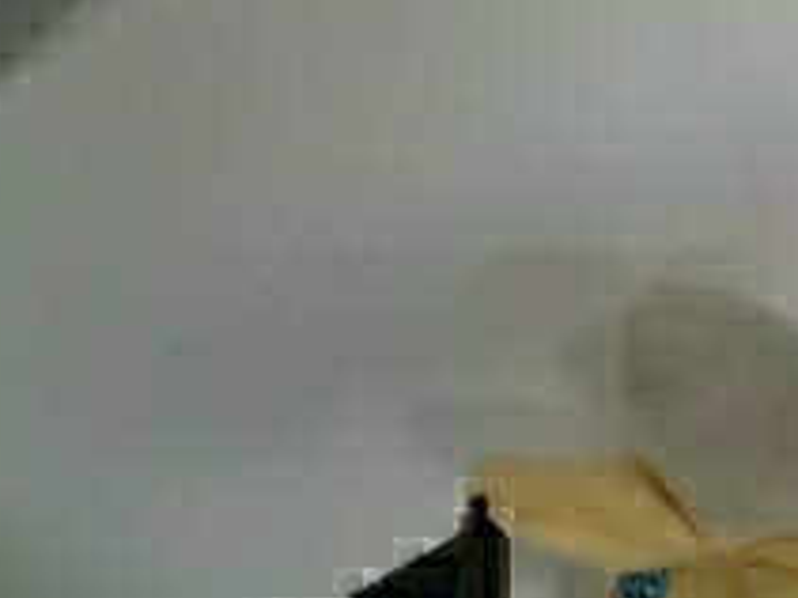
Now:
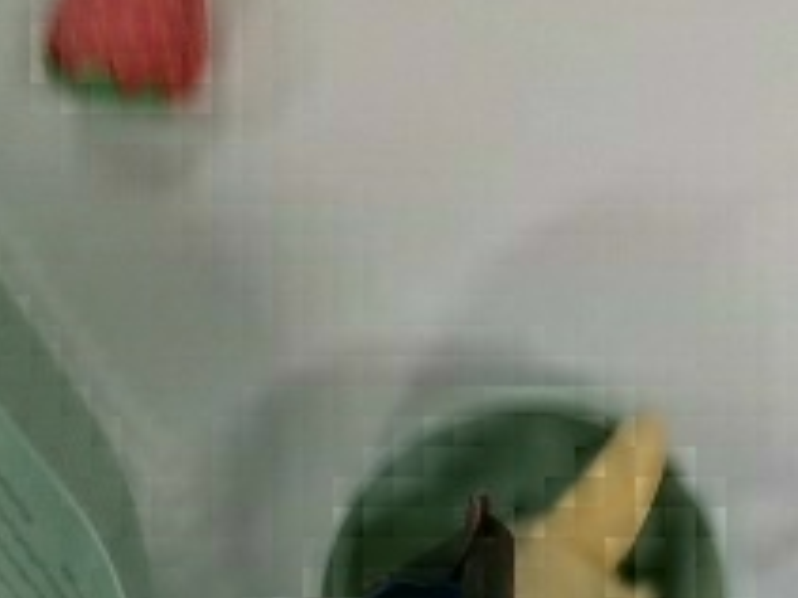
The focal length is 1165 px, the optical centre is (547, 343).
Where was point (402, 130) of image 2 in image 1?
out of view
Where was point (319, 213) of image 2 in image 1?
out of view
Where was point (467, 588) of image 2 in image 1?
on the gripper
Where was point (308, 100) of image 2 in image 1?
out of view
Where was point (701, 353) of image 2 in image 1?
out of view
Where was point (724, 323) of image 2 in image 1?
out of view
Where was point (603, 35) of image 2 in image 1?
out of view
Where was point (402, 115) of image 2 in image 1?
out of view
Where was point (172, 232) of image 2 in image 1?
out of view
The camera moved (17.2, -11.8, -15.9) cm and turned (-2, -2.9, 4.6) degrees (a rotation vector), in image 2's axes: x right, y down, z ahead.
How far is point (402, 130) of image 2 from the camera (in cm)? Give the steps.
Match in image 1: out of view, so can't triangulate
Depth by eye ≈ 39.7 cm
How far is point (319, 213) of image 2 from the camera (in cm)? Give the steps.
Match in image 1: out of view, so can't triangulate
Depth by eye ≈ 39.5 cm
